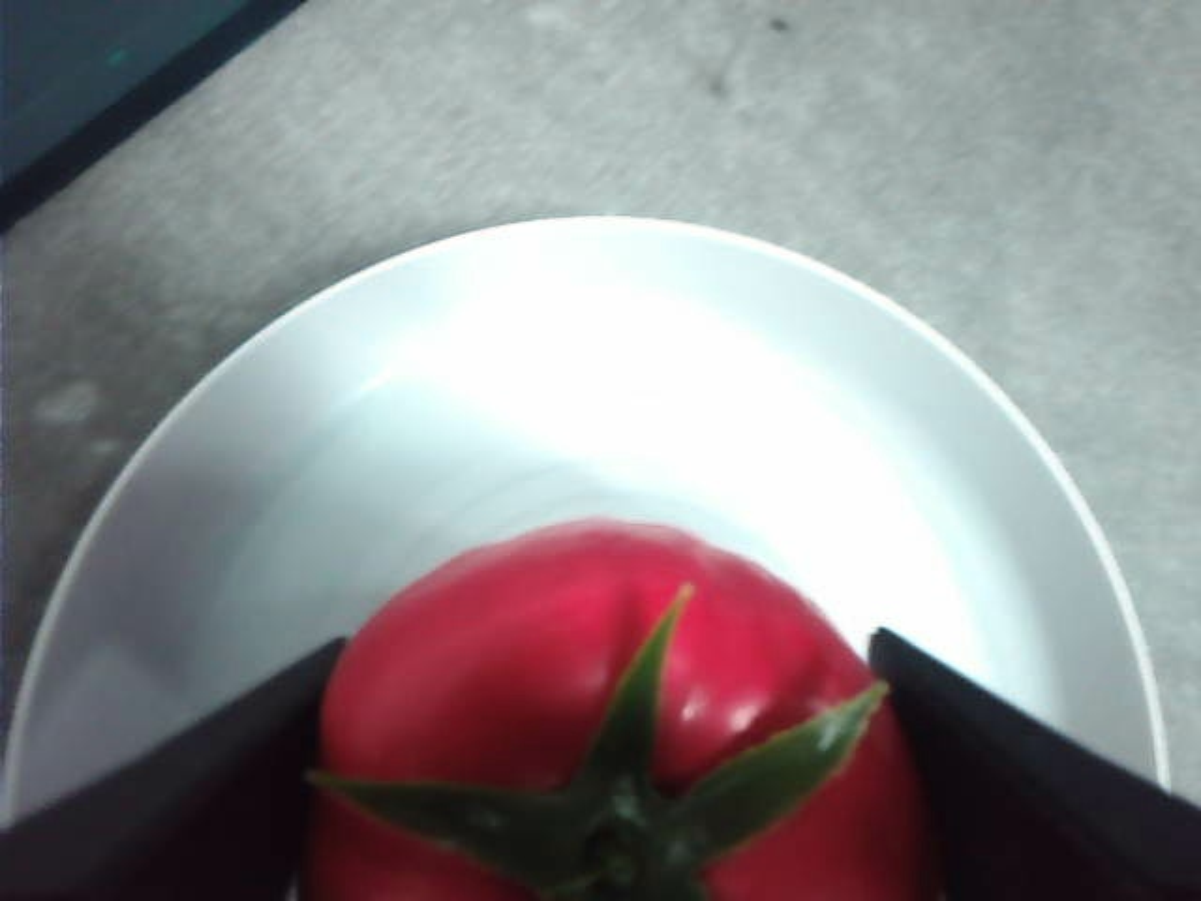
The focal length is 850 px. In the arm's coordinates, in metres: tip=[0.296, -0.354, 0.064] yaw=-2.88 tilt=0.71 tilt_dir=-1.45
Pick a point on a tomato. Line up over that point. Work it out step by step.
Tomato: pixel (481, 680)
Where the gripper would land: (621, 656)
Offset right in the image ~ -0.019 m
Offset up in the image ~ -0.006 m
Image right, in the arm's axes = (cos(yaw), sin(yaw)) = (cos(-2.88), sin(-2.88)) = (-0.966, -0.259)
Image up, in the arm's axes = (-sin(yaw), cos(yaw)) = (0.259, -0.966)
Move = offset right * image right + offset up * image up = -0.019 * (-0.966, -0.259) + (-0.006) * (0.259, -0.966) = (0.017, 0.011) m
New position = tip + move = (0.296, -0.354) + (0.017, 0.011) = (0.313, -0.343) m
Distance to move = sqrt(0.017**2 + 0.011**2) = 0.02025 m
Lined up already (within 0.02 m)? 0.02025 >= 0.02, so no
